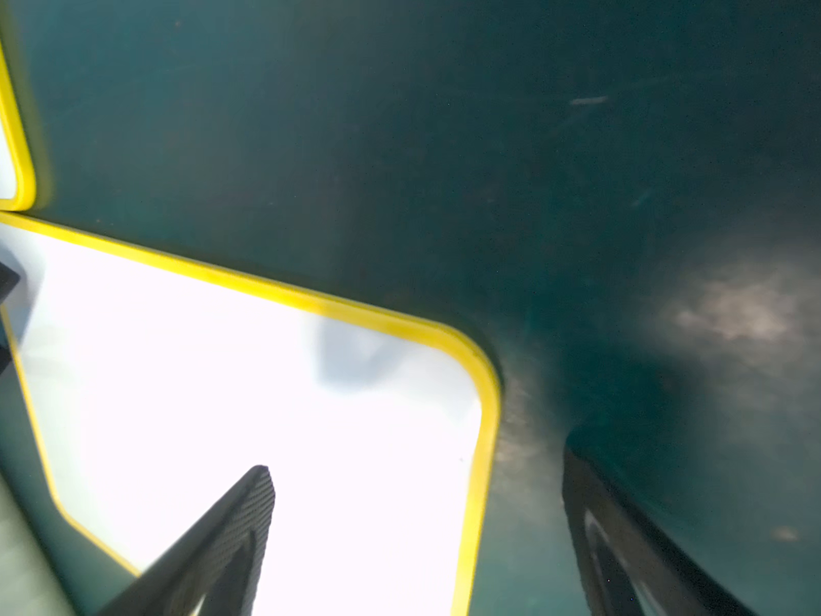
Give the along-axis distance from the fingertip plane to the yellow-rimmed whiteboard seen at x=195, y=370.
5.9 centimeters.
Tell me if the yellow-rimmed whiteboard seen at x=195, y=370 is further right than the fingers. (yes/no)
No.
